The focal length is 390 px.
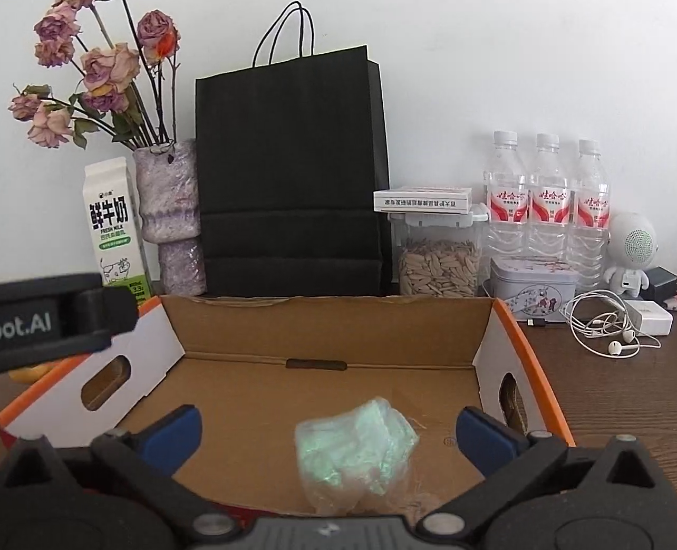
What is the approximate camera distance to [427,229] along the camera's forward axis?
45.0 centimetres

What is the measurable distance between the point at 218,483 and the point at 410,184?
0.461m

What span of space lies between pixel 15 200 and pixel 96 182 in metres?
0.601

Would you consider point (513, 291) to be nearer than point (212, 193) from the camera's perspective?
Yes

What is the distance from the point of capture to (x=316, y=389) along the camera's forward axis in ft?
1.081

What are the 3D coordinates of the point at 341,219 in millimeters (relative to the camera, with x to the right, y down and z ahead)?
(4, -67, 476)

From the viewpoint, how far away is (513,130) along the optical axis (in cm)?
49.0

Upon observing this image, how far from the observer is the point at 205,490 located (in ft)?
0.731

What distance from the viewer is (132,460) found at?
68mm

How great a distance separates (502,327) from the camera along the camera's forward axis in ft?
0.926

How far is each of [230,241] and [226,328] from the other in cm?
18.7

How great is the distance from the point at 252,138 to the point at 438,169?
0.259 meters

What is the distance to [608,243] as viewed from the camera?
461mm

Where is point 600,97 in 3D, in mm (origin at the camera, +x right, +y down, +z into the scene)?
(380, -271, 436)

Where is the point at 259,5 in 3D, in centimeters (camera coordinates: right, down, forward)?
(-12.2, -44.1, 51.7)

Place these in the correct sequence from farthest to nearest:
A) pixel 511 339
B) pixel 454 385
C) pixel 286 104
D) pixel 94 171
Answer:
1. pixel 94 171
2. pixel 286 104
3. pixel 454 385
4. pixel 511 339

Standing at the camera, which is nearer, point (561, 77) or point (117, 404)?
point (117, 404)

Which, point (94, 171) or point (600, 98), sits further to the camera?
point (94, 171)

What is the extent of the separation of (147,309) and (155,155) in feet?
0.882

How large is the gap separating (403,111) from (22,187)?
37.31 inches

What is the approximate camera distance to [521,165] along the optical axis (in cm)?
47.6

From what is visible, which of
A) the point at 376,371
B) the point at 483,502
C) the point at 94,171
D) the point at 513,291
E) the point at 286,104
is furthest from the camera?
the point at 94,171

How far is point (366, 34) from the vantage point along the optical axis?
500 millimetres
